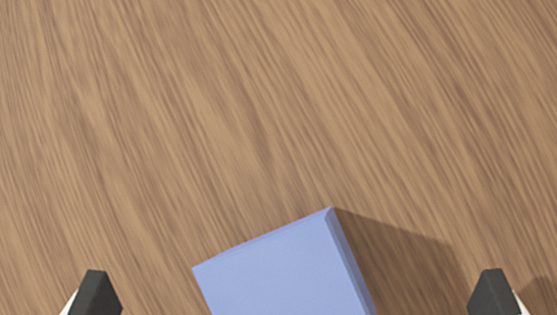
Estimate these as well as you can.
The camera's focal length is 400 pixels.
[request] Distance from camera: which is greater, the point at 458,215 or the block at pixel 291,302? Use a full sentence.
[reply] In terms of distance to the camera, between the point at 458,215 and the block at pixel 291,302 the larger belongs to the point at 458,215.
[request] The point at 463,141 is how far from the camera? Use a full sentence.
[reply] In camera coordinates, the point at 463,141 has a depth of 118 mm.
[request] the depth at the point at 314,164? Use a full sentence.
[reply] The point at 314,164 lies at roughly 126 mm from the camera.
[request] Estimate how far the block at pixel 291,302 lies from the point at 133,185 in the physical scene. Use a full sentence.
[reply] A string stretched from the point at 133,185 to the block at pixel 291,302 would measure 77 mm.
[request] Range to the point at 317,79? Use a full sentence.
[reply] The distance between the lens and the point at 317,79 is 128 mm.
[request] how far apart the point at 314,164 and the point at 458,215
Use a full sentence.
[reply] A string stretched from the point at 314,164 to the point at 458,215 would measure 49 mm.
